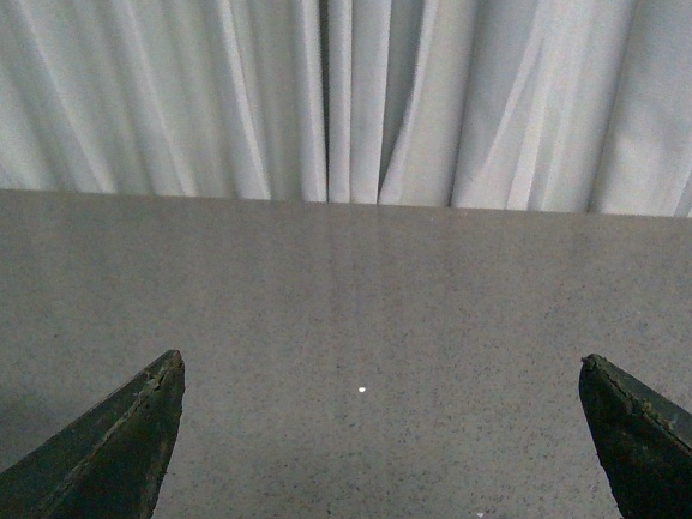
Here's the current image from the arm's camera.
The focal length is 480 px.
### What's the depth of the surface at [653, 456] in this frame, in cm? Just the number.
7.8

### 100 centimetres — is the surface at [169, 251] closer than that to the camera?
yes

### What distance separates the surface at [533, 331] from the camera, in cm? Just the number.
45.7

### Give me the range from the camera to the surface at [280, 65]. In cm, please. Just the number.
62.0

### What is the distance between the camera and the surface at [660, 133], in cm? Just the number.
55.8

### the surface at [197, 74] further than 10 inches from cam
yes

